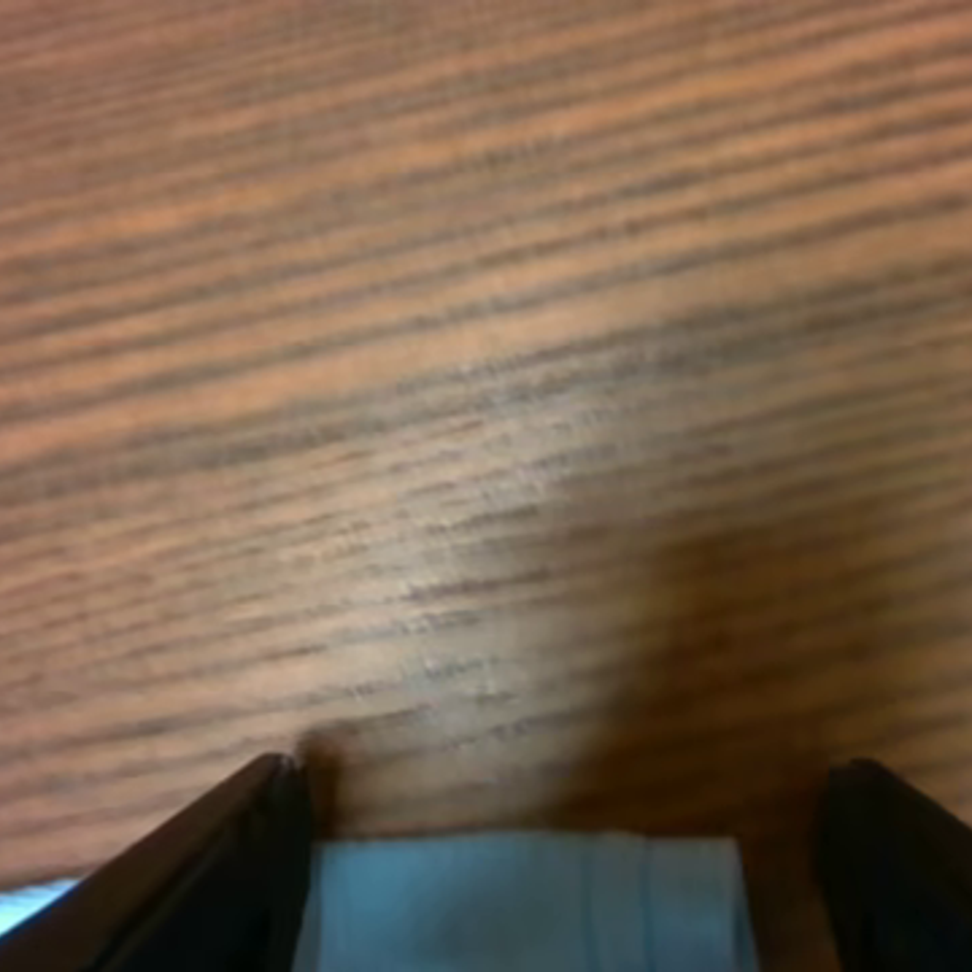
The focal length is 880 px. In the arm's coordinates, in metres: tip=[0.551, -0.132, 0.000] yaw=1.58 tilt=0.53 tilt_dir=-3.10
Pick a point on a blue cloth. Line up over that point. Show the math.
Blue cloth: pixel (544, 903)
Where the gripper would land: (561, 791)
Error right in the image ≈ -0.001 m
Error up in the image ≈ -0.011 m
Image right, in the arm's axes = (cos(yaw), sin(yaw)) = (cos(1.58), sin(1.58)) = (-0.009, 1.000)
Image up, in the arm's axes = (-sin(yaw), cos(yaw)) = (-1.000, -0.009)
Move = error right × image right + error up × image up = -0.001 × (-0.009, 1.000) + (-0.011) × (-1.000, -0.009) = (0.011, -0.001) m
Goal = tip + move = (0.551, -0.132) + (0.011, -0.001) = (0.562, -0.133) m
Distance to move = √(0.011² + (-0.001)²) = 0.011 m
Lined up already (within 0.02 m)? 0.011 < 0.02, so yes
